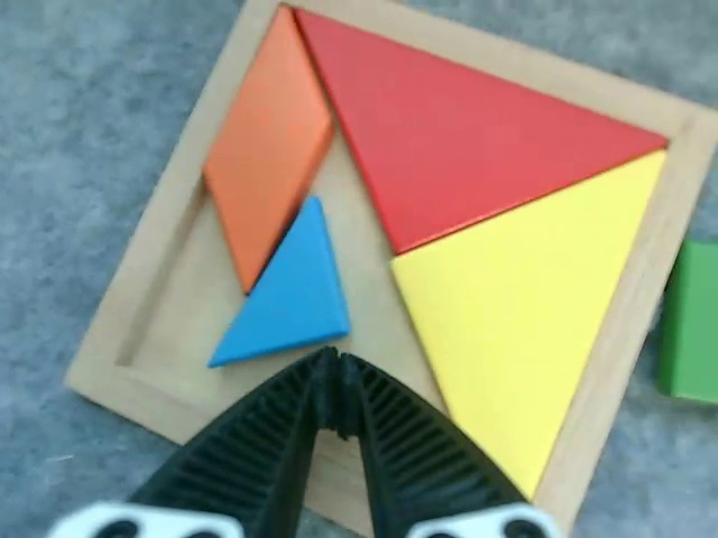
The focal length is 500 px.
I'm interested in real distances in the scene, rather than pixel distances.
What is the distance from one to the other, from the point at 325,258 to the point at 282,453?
0.05m

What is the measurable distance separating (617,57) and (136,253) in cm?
13.2

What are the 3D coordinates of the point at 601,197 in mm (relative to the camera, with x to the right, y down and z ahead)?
(53, -17, 118)

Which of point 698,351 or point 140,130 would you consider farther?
point 140,130

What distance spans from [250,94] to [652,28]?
10.5cm

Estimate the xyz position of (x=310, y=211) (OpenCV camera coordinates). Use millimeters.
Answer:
(-15, -14, 122)

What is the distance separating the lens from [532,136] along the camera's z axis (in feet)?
0.39

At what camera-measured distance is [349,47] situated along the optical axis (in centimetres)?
12.7

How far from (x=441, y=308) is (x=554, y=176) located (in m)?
0.04

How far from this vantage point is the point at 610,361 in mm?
114

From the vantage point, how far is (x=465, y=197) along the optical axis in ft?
0.39

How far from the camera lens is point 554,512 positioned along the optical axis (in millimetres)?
111

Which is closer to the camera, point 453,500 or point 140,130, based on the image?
point 453,500

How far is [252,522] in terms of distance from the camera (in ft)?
0.25

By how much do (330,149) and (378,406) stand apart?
6.7cm

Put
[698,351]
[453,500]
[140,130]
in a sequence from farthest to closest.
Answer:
[140,130]
[698,351]
[453,500]

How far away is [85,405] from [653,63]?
0.558 ft

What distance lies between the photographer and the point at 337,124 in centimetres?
13.0

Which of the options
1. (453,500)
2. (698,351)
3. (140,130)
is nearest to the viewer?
(453,500)

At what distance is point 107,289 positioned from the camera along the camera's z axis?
0.13 meters

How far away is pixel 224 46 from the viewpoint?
5.55 inches

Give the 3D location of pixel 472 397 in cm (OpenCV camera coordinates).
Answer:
(2.3, 2.9, 11.4)

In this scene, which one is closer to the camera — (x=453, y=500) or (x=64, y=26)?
(x=453, y=500)
